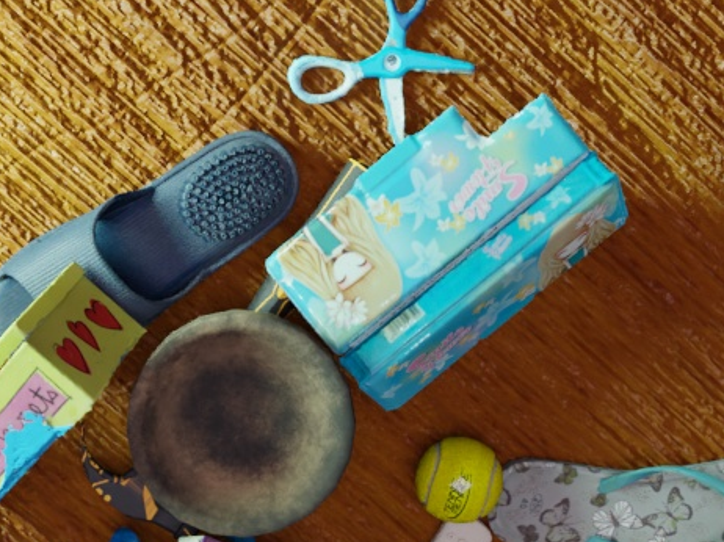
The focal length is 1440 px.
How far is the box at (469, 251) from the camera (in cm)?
101.8
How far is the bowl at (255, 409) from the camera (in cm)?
103.7
